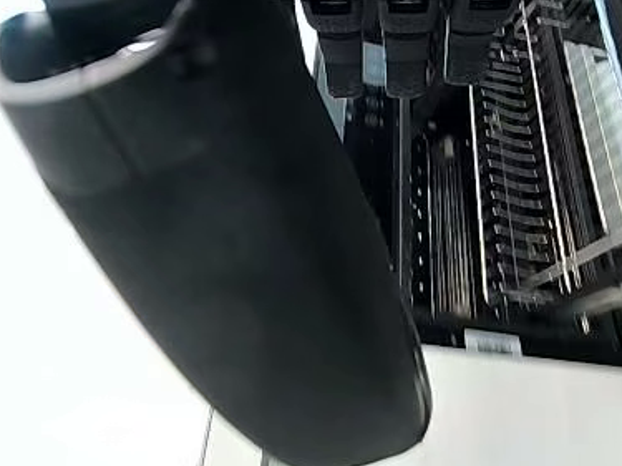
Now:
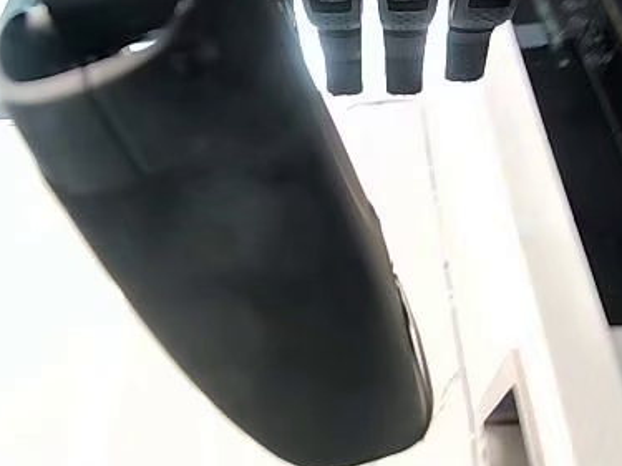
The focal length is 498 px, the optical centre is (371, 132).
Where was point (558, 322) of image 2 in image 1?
hidden
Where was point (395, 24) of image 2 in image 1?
on the gripper
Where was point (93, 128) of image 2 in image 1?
on the gripper
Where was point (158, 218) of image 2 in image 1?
on the gripper
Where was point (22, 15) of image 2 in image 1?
on the gripper
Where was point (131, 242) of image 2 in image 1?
on the gripper
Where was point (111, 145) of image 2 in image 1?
on the gripper
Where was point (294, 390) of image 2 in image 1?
on the gripper
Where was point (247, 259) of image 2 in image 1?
on the gripper
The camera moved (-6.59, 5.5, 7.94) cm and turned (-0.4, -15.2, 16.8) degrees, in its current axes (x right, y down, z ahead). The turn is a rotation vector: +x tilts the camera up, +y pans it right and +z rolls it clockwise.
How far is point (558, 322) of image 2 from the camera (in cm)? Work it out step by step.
In image 1: hidden, so can't triangulate
Depth ≈ 31.4 cm
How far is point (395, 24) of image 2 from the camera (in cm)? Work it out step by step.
In image 1: it moves with the camera, so can't triangulate
Depth ≈ 14.5 cm
